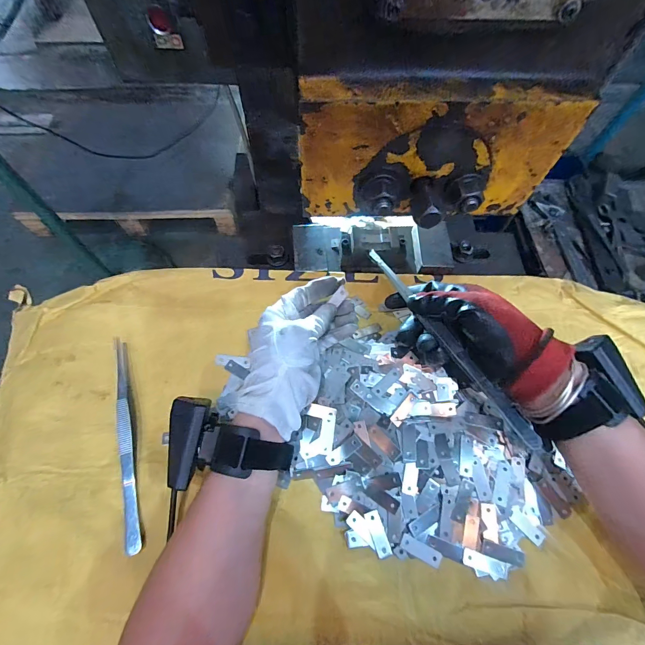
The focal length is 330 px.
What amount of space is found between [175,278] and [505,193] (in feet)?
1.101

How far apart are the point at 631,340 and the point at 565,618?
0.282 metres

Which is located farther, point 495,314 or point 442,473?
point 442,473

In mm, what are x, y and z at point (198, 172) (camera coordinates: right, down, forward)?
(-444, -536, 1201)

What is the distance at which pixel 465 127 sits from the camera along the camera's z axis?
19.7 centimetres

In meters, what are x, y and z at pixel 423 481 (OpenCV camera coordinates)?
(0.091, 0.143, 0.301)

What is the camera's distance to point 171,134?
113.2 centimetres

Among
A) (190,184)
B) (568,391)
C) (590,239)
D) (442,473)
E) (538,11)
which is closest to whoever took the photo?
(538,11)

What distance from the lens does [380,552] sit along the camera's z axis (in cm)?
28.1

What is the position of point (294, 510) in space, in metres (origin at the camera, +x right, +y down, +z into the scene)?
(-0.025, 0.167, 0.297)

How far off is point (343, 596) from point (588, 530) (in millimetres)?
220

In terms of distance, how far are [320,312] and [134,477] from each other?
0.223 meters

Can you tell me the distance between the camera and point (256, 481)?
0.258m

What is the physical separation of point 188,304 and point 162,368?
7.7cm

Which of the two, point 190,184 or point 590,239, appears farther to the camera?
point 190,184

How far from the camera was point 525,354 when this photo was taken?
266mm

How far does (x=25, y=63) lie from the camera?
1172 millimetres

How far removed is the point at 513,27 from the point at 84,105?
5.445 ft

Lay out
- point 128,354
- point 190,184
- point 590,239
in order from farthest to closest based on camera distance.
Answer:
point 190,184, point 590,239, point 128,354

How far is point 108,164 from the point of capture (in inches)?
45.82

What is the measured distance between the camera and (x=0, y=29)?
0.500 m

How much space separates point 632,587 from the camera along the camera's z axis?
276 mm
